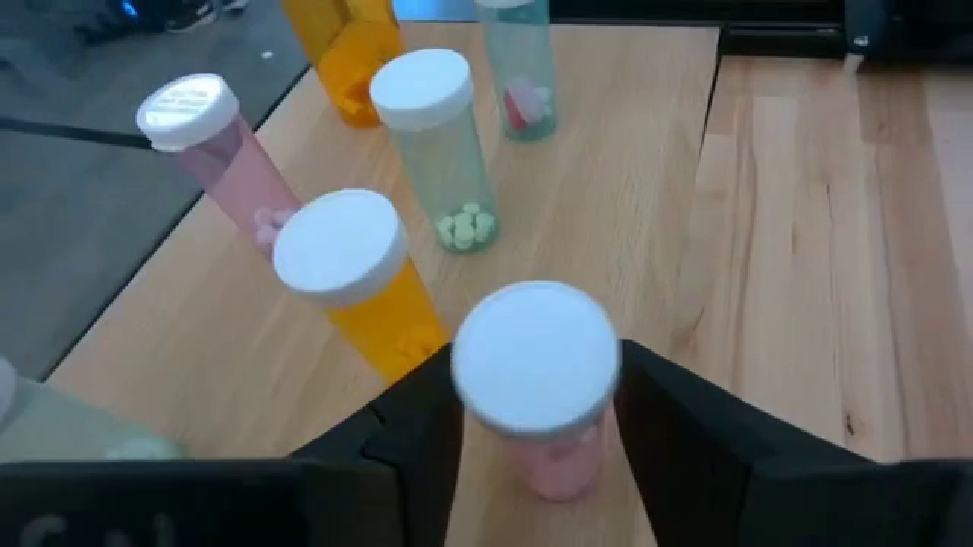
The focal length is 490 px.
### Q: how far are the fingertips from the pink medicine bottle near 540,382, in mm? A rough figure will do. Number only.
28

